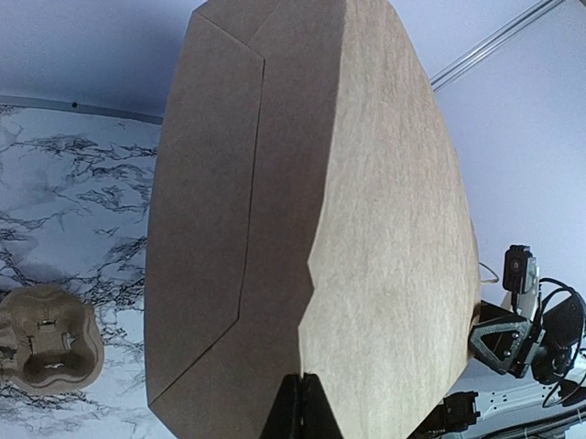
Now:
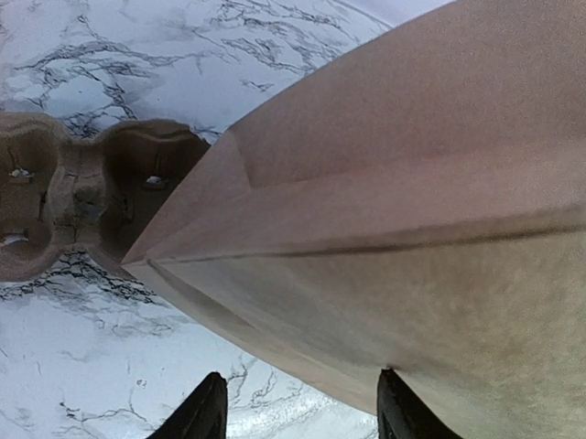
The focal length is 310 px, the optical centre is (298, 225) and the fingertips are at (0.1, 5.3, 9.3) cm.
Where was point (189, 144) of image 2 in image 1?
[62, 297]
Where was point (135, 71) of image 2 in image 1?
[16, 236]
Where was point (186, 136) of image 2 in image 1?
[59, 294]
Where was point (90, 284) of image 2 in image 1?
[17, 401]
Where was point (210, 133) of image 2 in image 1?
[76, 280]
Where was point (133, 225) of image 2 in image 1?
[37, 356]
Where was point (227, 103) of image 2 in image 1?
[86, 252]
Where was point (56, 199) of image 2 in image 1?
out of view
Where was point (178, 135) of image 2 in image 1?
[54, 294]
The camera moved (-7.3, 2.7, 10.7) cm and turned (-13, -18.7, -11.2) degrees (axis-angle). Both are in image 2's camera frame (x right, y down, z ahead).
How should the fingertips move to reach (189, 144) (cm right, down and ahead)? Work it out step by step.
Match in image 1: (62, 297)
Lens distortion: too large to triangulate
Depth ≈ 19.7 cm
Right of the camera ≈ -7.5 cm
Down from the camera ≈ -5.5 cm
Offset = (right, down, depth) − fingertips = (-7.5, -5.5, 19.7) − (0.1, 5.3, 9.3) = (-7.6, -10.8, 10.4) cm
Between the fingers? no
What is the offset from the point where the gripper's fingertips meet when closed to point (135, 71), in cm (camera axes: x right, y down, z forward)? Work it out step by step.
Match in image 1: (16, 236)
Lens distortion: too large to triangulate
Depth ≈ 22.2 cm
Right of the camera ≈ -14.3 cm
Down from the camera ≈ -13.5 cm
Offset = (right, down, depth) − fingertips = (-14.3, -13.5, 22.2) − (0.1, 5.3, 9.3) = (-14.4, -18.8, 12.9) cm
Between the fingers? no
